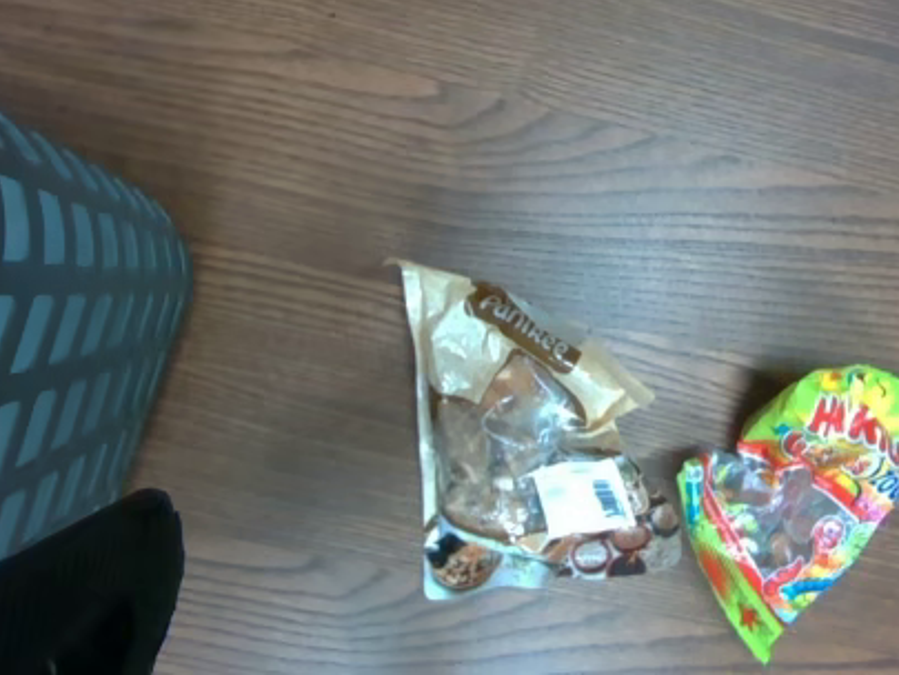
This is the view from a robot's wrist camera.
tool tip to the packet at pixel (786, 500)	34.5 centimetres
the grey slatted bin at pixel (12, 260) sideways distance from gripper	Left by 15.9 centimetres
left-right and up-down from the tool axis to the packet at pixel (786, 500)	Right by 13.1 centimetres / down by 21.6 centimetres
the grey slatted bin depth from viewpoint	21.0 centimetres
